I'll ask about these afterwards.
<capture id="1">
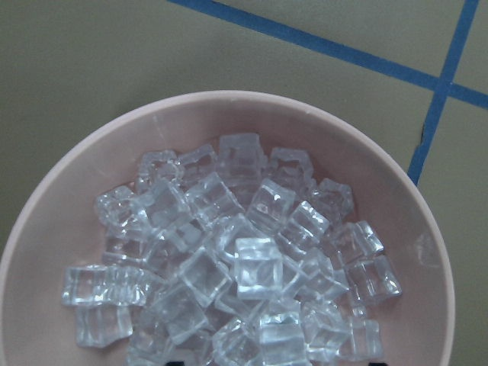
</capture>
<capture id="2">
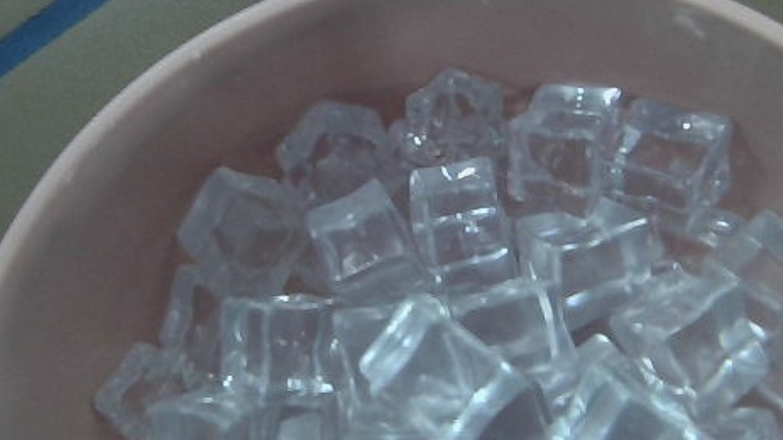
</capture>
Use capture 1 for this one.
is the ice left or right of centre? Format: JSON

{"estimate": "left"}

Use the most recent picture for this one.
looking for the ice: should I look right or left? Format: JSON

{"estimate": "left"}

